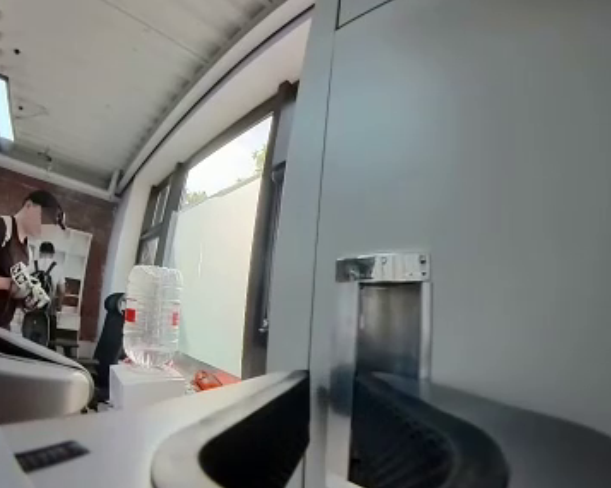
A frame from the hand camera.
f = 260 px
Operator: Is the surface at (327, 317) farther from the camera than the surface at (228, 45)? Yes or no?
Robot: No.
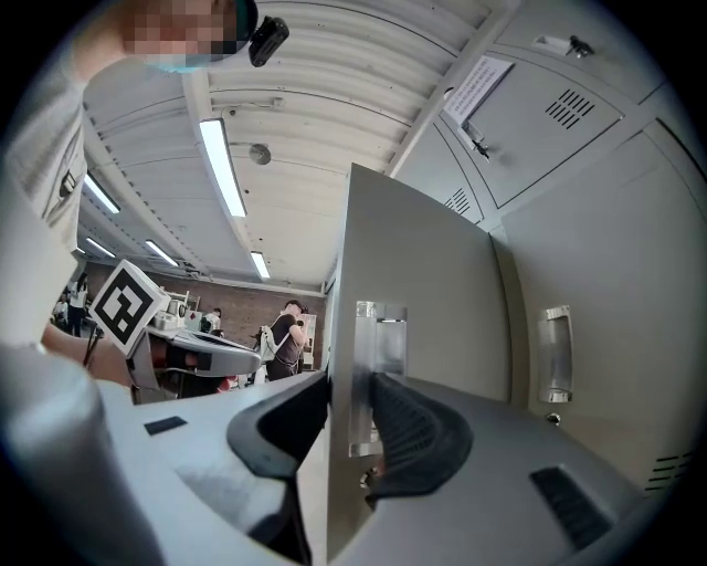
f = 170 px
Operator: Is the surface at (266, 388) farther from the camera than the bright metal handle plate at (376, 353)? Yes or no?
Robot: No.
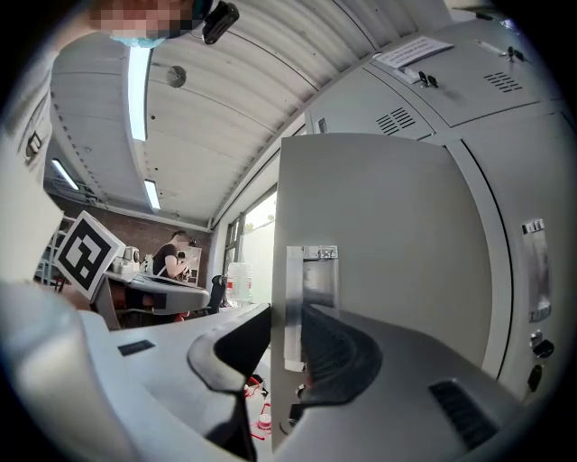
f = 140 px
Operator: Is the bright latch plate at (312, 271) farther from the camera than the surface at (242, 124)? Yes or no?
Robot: No.
